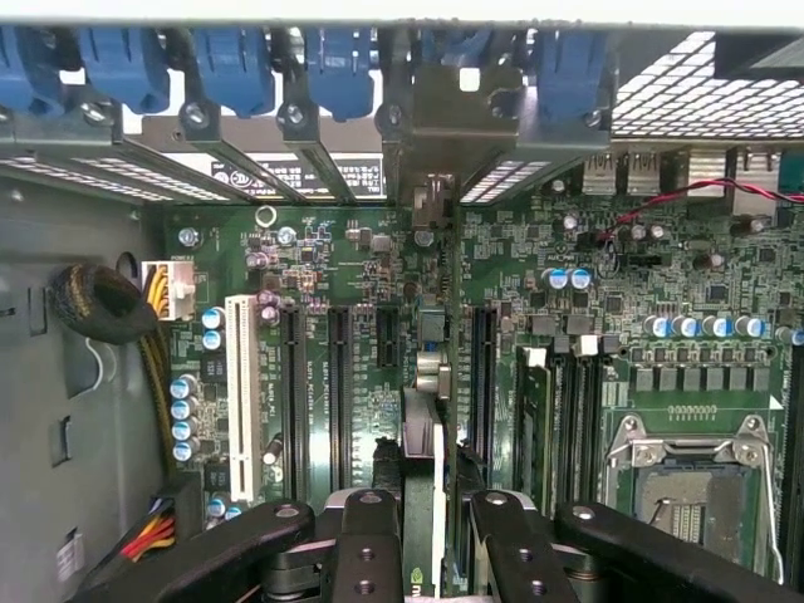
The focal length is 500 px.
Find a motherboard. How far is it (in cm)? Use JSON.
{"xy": [621, 380], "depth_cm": 21.7}
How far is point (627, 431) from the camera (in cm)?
21.9
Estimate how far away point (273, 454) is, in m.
0.21
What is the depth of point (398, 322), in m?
0.21
